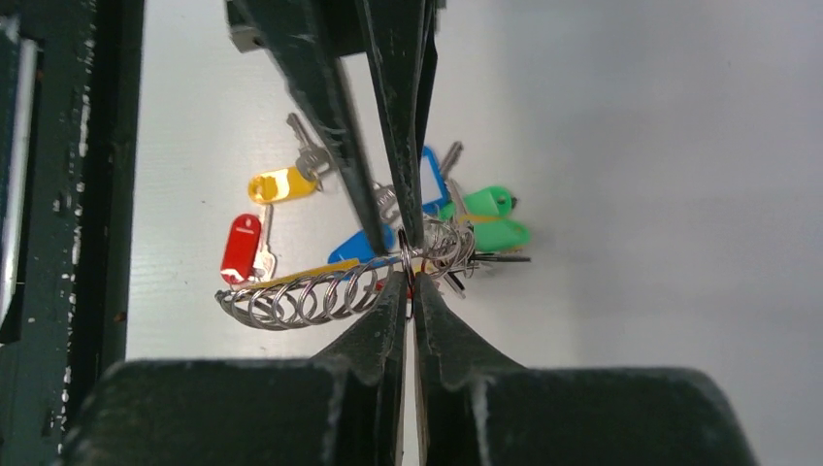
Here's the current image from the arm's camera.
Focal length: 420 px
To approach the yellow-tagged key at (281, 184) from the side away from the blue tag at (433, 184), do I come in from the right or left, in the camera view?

left

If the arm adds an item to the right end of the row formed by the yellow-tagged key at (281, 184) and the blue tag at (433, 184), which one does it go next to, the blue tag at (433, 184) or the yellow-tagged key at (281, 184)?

the blue tag

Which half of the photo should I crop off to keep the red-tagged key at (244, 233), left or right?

right

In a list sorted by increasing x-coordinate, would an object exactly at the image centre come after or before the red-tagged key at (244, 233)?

after

